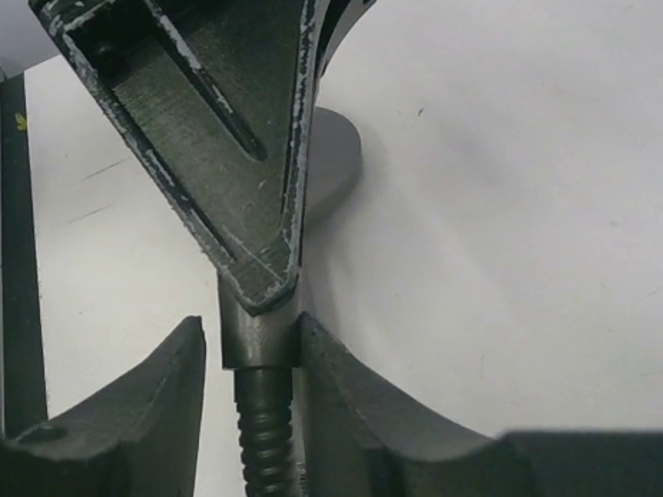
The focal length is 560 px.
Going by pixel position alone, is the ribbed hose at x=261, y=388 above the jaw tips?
Nope.
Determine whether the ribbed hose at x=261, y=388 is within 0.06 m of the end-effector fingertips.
Yep.
